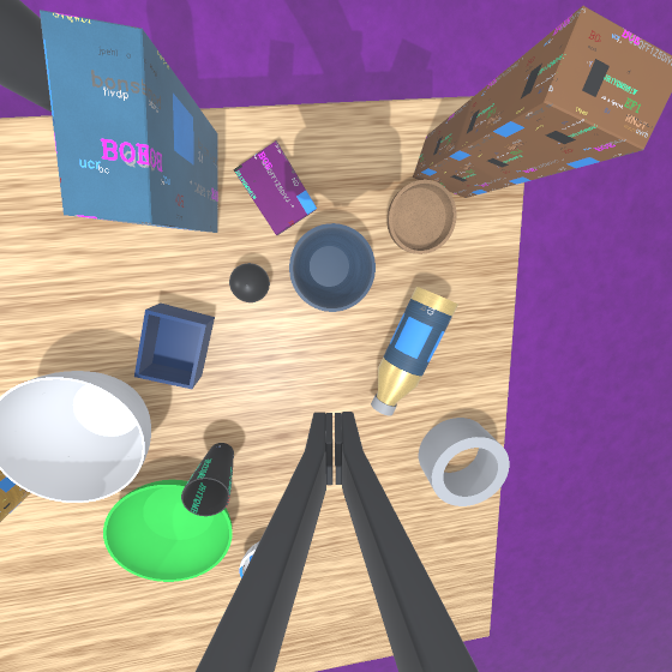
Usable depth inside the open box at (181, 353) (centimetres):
3.5
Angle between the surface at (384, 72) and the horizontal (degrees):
0
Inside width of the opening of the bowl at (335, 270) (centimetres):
8.3
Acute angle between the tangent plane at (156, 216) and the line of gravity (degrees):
1
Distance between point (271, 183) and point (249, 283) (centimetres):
10.4
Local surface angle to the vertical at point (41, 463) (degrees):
19
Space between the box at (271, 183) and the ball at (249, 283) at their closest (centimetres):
3.7
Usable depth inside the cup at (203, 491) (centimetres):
7.3
